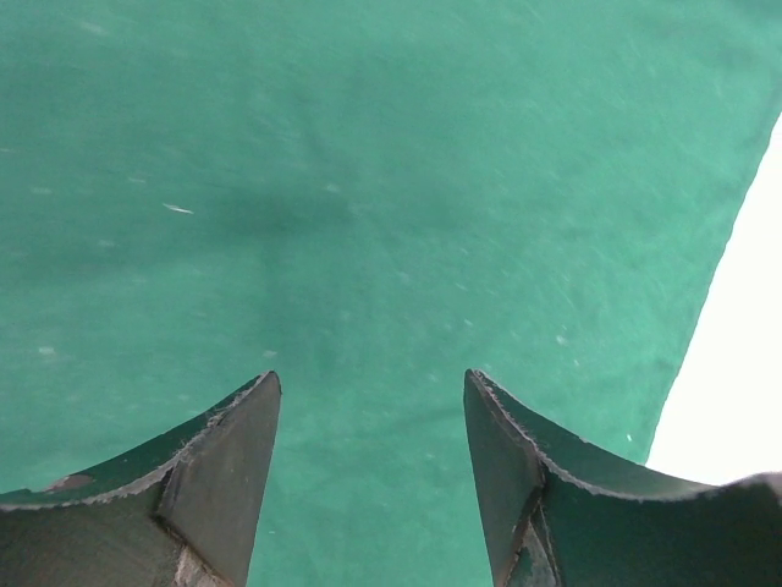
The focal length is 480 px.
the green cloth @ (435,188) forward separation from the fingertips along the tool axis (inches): 4
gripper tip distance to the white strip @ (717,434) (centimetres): 39
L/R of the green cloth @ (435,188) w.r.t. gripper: right
